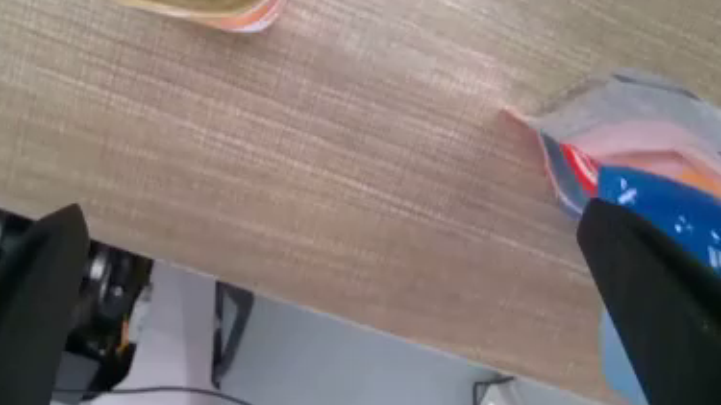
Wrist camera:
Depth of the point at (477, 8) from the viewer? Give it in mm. 292 mm or so.
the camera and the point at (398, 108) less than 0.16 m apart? No.
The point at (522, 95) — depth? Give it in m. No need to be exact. Close to 0.30 m.
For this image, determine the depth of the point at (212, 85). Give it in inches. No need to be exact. Depth: 11 in.
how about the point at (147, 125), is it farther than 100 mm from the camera Yes.
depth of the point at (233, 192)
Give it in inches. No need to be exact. Roughly 12 in.
